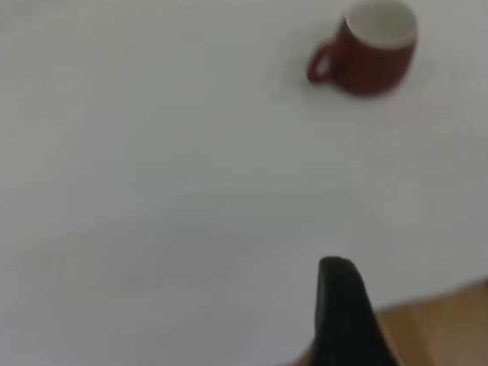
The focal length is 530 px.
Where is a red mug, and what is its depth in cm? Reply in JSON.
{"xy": [369, 55], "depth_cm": 55.3}
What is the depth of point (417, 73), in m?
0.636
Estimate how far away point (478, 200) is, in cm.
55.3
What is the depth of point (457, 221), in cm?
54.1
